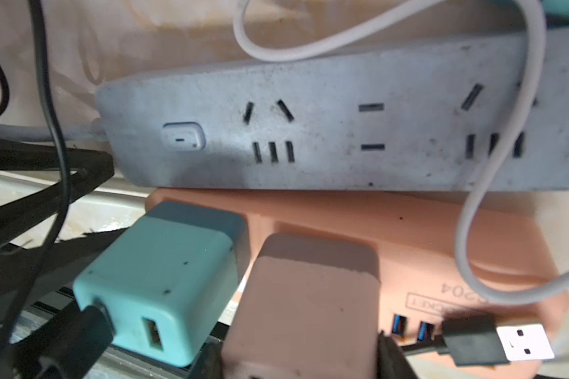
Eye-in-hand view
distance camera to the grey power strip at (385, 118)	4.3 inches
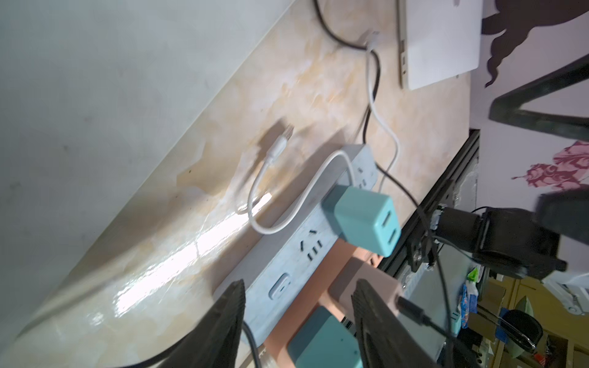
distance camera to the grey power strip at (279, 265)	5.6 inches
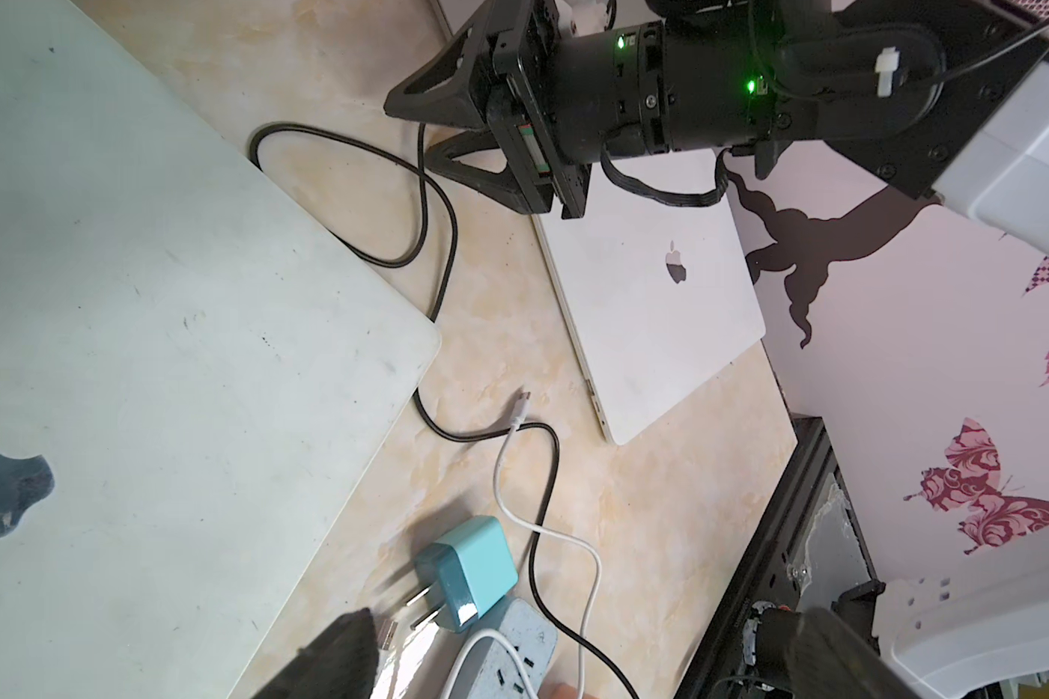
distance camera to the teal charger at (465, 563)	10.5 inches
